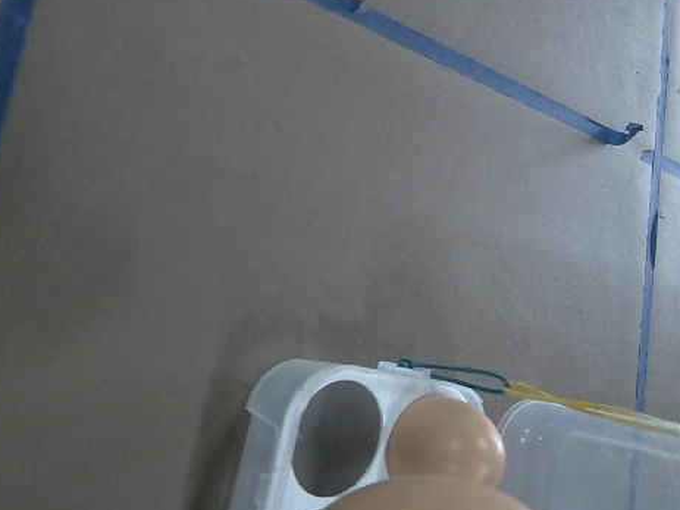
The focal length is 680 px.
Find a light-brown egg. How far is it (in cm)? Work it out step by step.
Location: (441, 435)
Opposite edges: (390, 434), (503, 444)
Size in the image = sqrt((503 - 390)**2 + (444 - 434)**2) = 113 px
True size ~ 4.5 cm
Distance = focal length * true size / size in the image = 680 * 4.5 / 113 = 27.1 cm
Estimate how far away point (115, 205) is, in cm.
23.6
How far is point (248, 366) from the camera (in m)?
0.266
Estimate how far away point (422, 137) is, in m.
0.331
